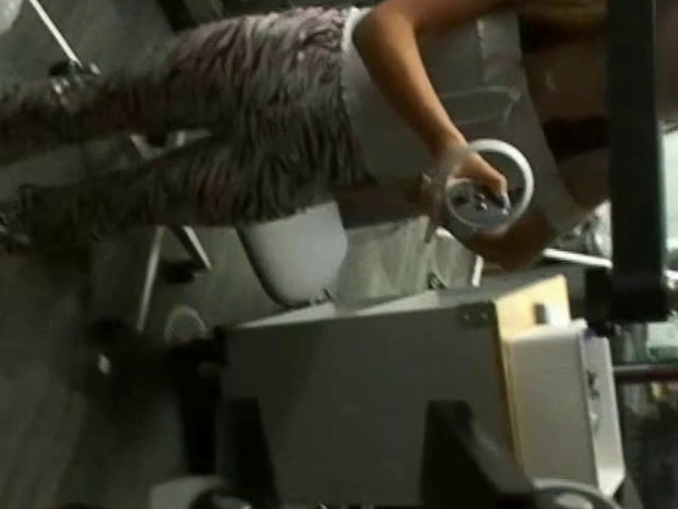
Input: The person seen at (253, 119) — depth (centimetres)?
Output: 149.8 cm
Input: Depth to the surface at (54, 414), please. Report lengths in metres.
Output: 2.143 m
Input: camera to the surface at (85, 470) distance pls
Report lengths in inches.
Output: 87.4 in
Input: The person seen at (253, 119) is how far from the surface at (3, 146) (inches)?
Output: 23.3 in
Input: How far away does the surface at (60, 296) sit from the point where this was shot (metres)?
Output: 2.230 m
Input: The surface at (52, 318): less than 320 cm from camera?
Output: yes
